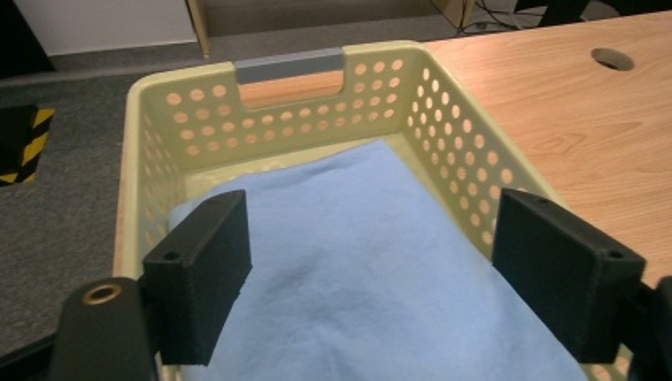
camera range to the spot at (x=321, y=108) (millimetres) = 280
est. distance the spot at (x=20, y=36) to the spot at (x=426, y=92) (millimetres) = 1525
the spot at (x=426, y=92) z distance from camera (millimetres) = 271
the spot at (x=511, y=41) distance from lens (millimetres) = 437
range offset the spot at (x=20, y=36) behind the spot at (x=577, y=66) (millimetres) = 770
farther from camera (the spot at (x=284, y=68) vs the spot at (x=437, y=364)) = spot at (x=284, y=68)
